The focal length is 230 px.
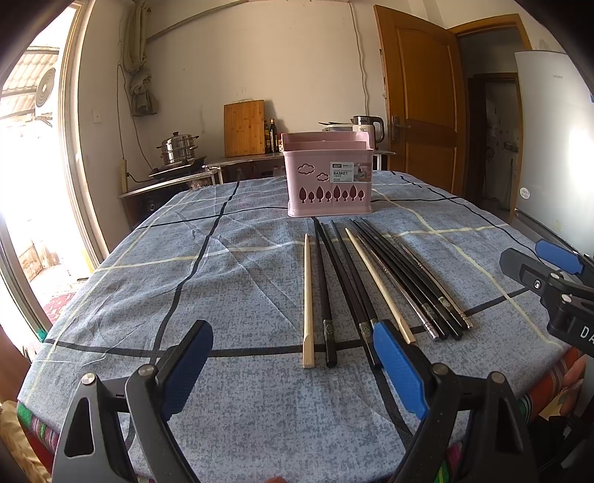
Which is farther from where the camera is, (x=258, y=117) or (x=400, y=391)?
(x=258, y=117)

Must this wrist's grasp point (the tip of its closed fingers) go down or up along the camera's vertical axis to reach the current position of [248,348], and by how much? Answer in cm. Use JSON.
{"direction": "down", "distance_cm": 2.9}

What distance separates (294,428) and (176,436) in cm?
7.2

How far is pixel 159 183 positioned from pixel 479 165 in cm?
368.6

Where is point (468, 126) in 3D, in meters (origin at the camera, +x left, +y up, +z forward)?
(-1.472, 1.133, 1.248)

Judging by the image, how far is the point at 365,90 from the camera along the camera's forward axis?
4.653ft

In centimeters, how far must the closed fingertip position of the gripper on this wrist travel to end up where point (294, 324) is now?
4.5

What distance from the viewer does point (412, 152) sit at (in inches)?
53.71

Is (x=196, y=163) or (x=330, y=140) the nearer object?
(x=330, y=140)

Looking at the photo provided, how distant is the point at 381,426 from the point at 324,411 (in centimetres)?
3.5

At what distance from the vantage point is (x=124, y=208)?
124.1 centimetres

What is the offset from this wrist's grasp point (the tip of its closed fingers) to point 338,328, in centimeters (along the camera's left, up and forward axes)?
(-3.4, -1.8, 3.9)

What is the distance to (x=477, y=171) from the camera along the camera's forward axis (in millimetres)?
2226

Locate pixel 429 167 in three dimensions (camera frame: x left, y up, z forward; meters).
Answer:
(-1.044, 0.712, 1.431)

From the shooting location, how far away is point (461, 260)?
22.5cm

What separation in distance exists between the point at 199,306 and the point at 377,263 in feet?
0.616

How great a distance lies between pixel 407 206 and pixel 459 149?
1.694 meters

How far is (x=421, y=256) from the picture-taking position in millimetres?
242

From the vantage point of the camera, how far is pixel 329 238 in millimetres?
292

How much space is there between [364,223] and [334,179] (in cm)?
8.8

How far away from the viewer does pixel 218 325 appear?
174 millimetres

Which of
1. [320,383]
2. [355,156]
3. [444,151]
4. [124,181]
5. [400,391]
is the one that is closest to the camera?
[400,391]

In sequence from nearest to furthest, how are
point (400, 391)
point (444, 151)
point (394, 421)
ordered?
point (400, 391) < point (394, 421) < point (444, 151)

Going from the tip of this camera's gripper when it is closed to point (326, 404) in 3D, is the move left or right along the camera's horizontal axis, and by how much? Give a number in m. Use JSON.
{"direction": "right", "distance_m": 0.019}

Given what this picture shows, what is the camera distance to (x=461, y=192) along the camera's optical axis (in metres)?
1.541

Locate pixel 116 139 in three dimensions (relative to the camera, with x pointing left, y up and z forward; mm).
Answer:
(1207, 815, 1027)

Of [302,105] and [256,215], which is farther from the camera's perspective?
[302,105]
